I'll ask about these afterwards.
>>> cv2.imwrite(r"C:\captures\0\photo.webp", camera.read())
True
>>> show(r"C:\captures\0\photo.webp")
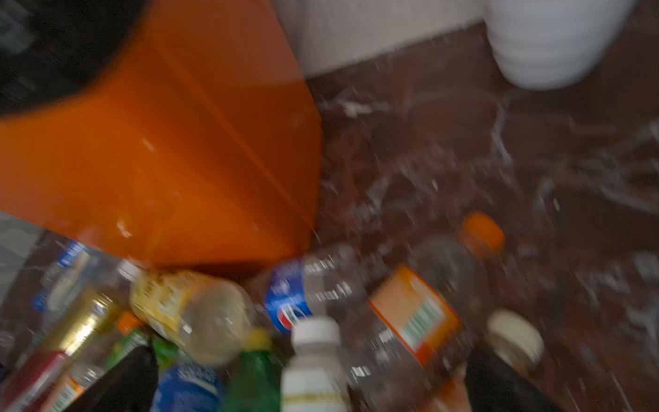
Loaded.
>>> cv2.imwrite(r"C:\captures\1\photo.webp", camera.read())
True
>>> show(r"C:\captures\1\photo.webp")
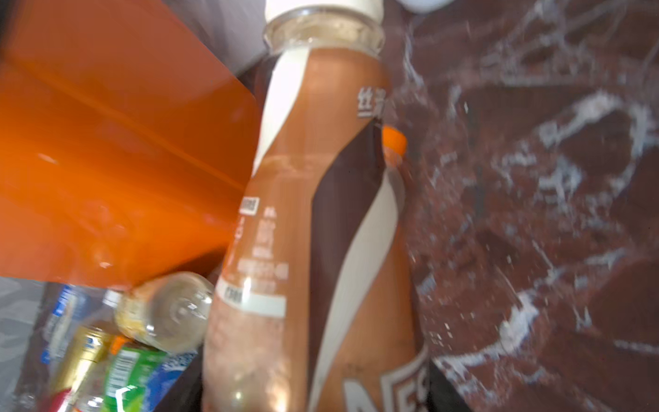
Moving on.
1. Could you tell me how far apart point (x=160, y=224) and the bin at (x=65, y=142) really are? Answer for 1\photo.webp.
10.5 centimetres.
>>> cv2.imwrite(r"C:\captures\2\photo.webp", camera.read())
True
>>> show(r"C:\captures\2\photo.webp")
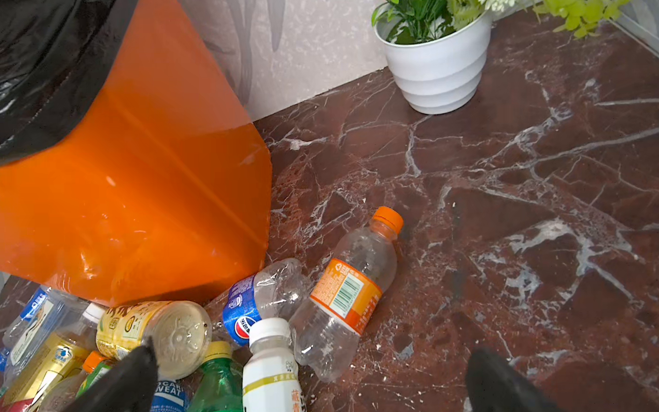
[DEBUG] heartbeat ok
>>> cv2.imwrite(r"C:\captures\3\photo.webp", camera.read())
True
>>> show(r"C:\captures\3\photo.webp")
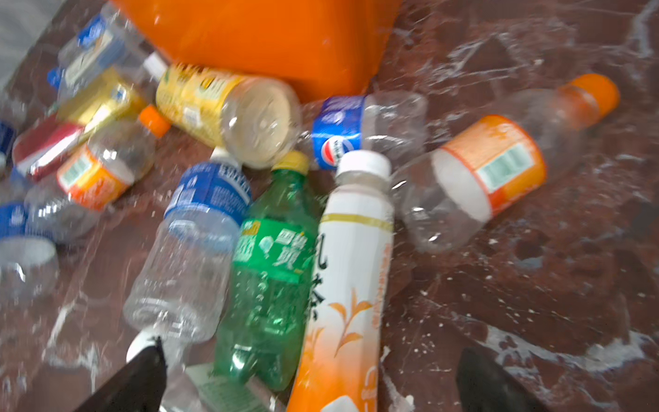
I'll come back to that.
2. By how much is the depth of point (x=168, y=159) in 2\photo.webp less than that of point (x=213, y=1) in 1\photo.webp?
18.8 centimetres.
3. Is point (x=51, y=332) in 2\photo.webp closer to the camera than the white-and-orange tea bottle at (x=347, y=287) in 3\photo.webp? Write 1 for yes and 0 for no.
0
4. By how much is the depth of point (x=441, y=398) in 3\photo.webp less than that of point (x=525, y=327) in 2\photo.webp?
5.7 centimetres.
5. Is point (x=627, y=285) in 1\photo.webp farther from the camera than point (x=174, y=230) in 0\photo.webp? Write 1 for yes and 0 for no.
0
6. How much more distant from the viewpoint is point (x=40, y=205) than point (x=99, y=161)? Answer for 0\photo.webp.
6.1 centimetres.
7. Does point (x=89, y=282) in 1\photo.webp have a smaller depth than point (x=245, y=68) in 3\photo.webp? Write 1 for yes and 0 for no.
0
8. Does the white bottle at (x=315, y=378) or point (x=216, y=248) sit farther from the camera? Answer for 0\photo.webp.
Point (x=216, y=248).
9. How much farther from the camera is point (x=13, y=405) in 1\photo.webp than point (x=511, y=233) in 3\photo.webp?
30.0 centimetres.
